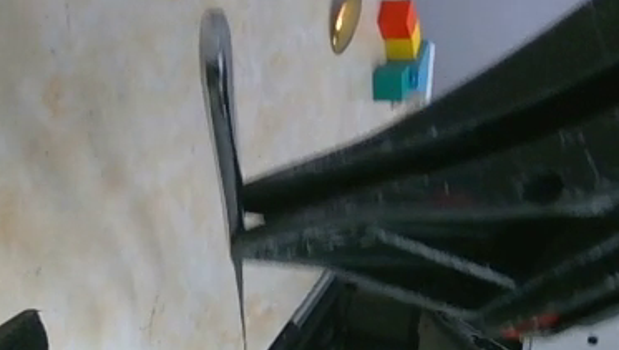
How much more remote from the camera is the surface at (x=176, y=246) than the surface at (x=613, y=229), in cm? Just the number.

16.6

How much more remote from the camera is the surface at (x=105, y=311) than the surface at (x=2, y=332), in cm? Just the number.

16.5

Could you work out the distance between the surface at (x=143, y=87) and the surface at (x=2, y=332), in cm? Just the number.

19.5

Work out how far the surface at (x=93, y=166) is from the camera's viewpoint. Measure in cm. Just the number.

27.6

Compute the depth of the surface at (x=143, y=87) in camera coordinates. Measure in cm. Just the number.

30.6

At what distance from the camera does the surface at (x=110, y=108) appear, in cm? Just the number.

28.4

